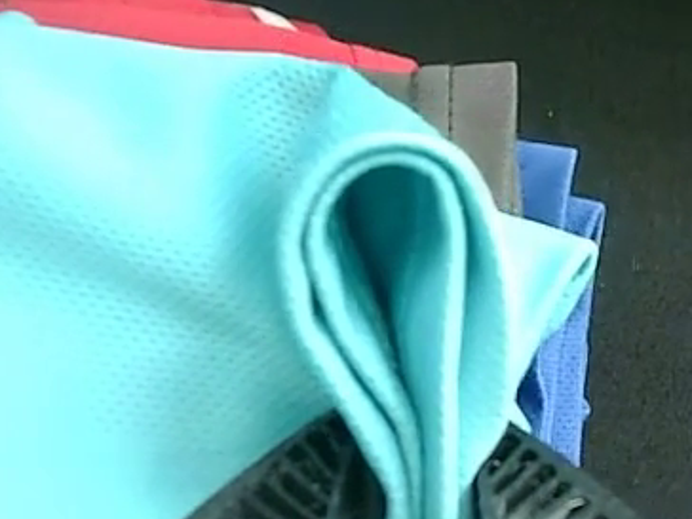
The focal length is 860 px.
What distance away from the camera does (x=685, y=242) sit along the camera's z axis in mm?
275

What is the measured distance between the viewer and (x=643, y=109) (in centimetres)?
28.2

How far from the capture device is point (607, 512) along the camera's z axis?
0.098 metres

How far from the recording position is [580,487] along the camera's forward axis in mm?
103

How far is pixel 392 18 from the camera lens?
25.3cm

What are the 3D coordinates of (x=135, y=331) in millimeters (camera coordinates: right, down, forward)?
(-33, 12, 142)

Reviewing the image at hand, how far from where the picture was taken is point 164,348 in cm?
14.2

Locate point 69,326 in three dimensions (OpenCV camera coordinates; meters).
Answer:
(-0.043, 0.011, 0.142)

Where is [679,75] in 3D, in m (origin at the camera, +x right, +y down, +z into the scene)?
(0.116, -0.064, 0.292)

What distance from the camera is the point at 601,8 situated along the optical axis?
0.286 metres

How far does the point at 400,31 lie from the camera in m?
0.253

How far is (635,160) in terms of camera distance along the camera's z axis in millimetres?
276
